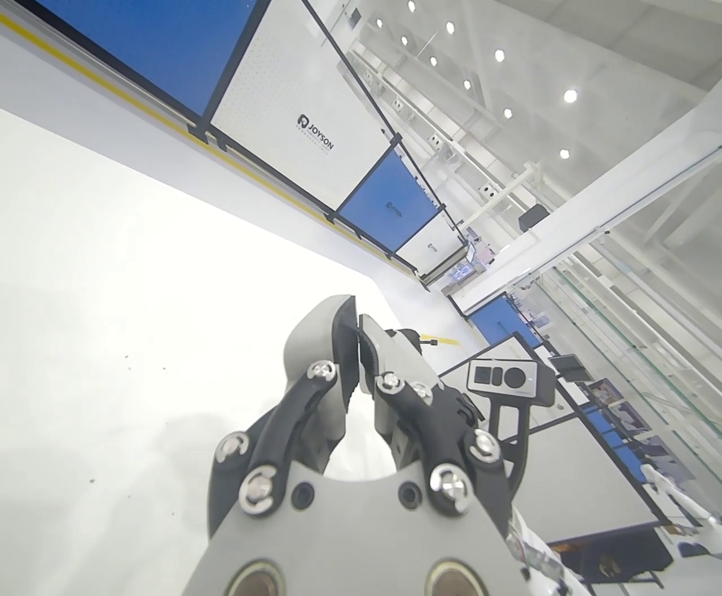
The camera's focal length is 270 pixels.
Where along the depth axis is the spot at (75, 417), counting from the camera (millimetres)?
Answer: 170 mm
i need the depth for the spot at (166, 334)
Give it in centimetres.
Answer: 25.2 cm
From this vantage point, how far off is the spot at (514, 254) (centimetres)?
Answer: 295.5 cm
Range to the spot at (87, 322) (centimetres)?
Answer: 20.8 cm
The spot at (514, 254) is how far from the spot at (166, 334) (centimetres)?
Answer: 345.1 cm
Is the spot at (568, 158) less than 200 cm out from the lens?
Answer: Nope
